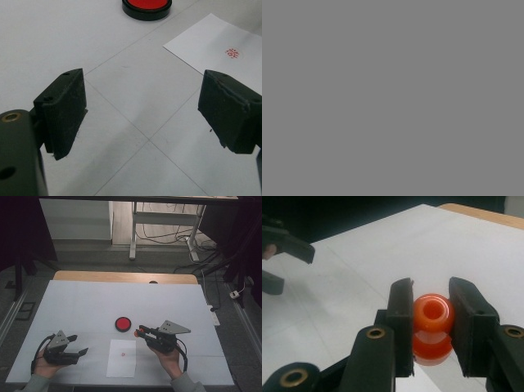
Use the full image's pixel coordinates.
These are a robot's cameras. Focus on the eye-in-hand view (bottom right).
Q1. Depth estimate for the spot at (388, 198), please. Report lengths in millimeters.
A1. Approx. 785mm

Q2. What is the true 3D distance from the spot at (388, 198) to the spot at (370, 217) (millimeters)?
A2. Approx. 100mm

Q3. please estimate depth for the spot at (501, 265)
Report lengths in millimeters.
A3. Approx. 322mm

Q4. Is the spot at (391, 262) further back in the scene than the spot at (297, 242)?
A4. Yes

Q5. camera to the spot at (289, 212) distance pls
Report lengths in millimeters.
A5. Approx. 617mm

